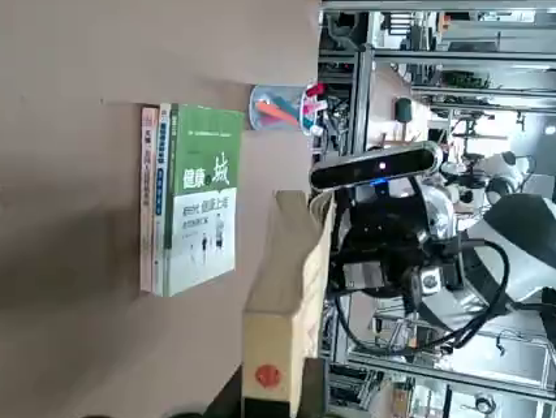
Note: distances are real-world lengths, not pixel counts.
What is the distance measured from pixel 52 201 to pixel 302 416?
449mm

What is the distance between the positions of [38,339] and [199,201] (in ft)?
0.85

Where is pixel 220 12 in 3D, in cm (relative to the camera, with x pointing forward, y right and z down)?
(76.4, -8.4, -29.3)

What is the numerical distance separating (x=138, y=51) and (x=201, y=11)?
157 mm

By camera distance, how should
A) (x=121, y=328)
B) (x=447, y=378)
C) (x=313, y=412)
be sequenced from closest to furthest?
1. (x=313, y=412)
2. (x=121, y=328)
3. (x=447, y=378)

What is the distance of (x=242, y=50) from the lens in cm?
84.6

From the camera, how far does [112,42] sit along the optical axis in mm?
556

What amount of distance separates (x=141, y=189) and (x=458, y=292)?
38.8 centimetres

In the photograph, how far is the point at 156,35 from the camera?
0.63 meters

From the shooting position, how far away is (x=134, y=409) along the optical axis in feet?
2.17

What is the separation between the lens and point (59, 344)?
1.727ft

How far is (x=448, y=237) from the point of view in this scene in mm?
415

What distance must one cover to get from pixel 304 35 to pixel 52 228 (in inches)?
30.80

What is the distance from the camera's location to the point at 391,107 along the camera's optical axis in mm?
2312

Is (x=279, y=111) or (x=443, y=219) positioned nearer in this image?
(x=443, y=219)

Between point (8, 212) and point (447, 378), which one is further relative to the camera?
point (447, 378)

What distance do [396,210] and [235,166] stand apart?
15.28 inches

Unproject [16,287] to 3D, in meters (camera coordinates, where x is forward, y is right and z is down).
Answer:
(0.470, -0.237, 0.071)

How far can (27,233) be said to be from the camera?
18.76 inches

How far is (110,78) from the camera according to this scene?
0.56 m

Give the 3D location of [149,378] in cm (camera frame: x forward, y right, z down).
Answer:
(68.7, -17.3, 22.9)

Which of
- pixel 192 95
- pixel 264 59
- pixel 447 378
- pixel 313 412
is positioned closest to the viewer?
pixel 313 412
